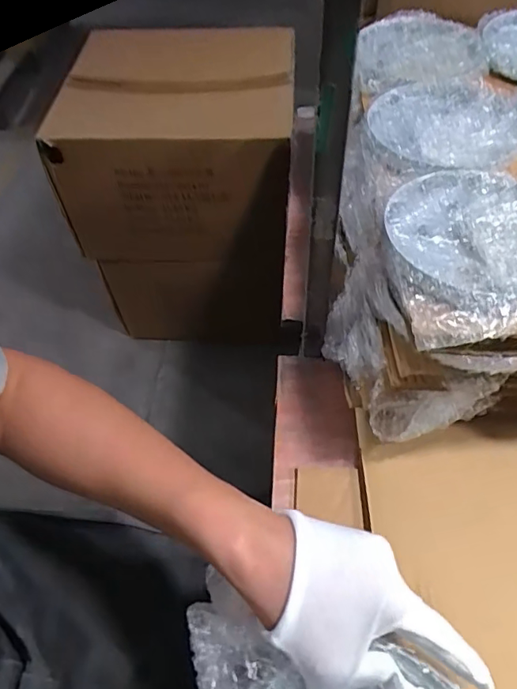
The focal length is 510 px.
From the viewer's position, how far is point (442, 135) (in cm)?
43.7

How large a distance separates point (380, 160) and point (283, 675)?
38.0cm

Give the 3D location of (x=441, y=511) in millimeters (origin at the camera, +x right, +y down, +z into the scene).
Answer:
(159, 145, 441)

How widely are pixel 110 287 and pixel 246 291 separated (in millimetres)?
313

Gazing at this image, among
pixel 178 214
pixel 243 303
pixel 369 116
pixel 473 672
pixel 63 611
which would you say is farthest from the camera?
pixel 243 303

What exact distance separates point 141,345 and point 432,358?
42.12 inches

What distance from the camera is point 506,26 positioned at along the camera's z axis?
20.80 inches

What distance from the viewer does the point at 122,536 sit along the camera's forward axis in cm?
46.2

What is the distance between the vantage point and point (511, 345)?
338 millimetres

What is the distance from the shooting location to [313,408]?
18.78 inches

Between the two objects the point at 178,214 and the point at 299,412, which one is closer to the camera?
the point at 299,412

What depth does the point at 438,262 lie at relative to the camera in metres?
0.344

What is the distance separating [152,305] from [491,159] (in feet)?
2.891

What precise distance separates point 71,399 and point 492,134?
40.3 centimetres

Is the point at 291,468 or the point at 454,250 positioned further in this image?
the point at 291,468

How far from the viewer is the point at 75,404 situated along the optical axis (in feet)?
1.207

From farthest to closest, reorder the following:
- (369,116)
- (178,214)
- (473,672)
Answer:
(178,214) > (369,116) > (473,672)

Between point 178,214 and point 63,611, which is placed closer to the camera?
point 63,611

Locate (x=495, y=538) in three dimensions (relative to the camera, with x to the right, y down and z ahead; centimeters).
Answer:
(20.3, 16.7, 43.6)

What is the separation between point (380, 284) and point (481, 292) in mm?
84

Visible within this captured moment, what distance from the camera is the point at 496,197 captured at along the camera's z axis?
0.385 meters

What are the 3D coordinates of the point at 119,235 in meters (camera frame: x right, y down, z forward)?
(-0.278, -0.218, 1.020)

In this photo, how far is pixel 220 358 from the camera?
4.100ft
